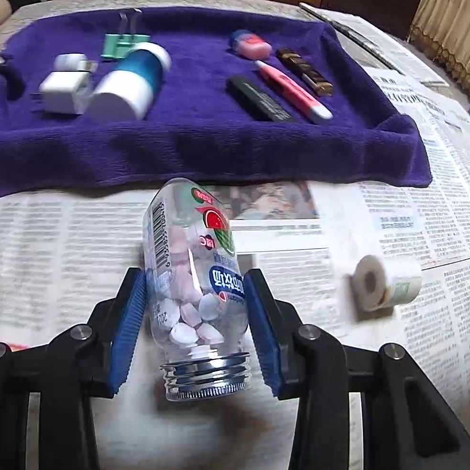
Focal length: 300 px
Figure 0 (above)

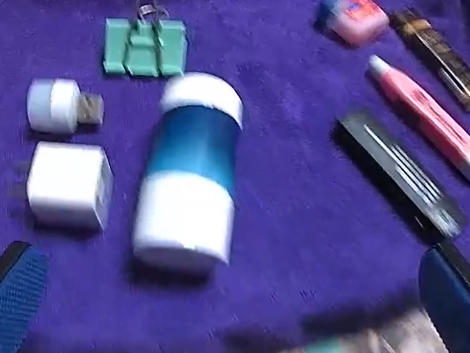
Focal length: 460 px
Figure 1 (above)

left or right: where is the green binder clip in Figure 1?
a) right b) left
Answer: b
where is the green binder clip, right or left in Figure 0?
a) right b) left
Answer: b
